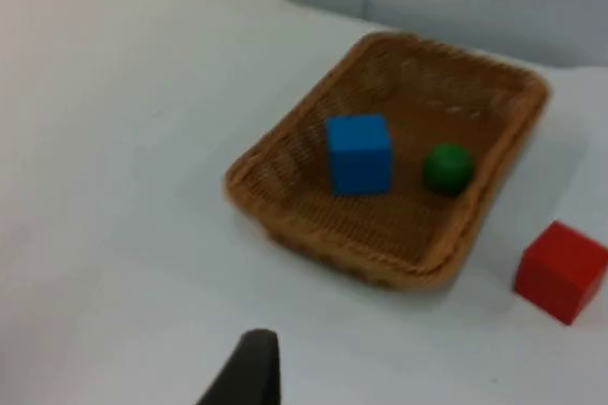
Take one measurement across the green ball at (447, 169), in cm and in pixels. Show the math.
Actual size ≈ 4.3 cm
Edges: (443, 194), (453, 145)
Size in the image = √((453 − 443)² + (194 − 145)²) = 50 px
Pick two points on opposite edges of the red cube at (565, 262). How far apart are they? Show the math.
Actual size ≈ 6.3 cm
Edges: (538, 306), (583, 235)
Size in the image = √((583 − 538)² + (306 − 235)²) = 84 px
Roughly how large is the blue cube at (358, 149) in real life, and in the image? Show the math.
Actual size ≈ 6.8 cm
Edges: (358, 115), (358, 194)
Size in the image = 194 − 115 = 79 px
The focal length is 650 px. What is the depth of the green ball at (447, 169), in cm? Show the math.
Depth = focal length × actual size ÷ size in the image = 650 × 4.3 ÷ 50 = 55.9 cm
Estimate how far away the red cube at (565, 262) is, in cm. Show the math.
Depth = focal length × actual size ÷ size in the image = 650 × 6.3 ÷ 84 = 48.8 cm
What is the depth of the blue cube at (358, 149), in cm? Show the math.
Depth = focal length × actual size ÷ size in the image = 650 × 6.8 ÷ 79 = 55.9 cm
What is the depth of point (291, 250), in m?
0.54
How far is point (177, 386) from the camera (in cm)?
45.2
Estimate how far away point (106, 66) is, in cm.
73.9
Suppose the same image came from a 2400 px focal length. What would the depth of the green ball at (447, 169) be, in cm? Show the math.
Depth = focal length × actual size ÷ size in the image = 2400 × 4.3 ÷ 50 = 206.4 cm
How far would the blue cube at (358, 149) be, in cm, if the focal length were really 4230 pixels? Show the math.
Depth = focal length × actual size ÷ size in the image = 4230 × 6.8 ÷ 79 = 364.1 cm
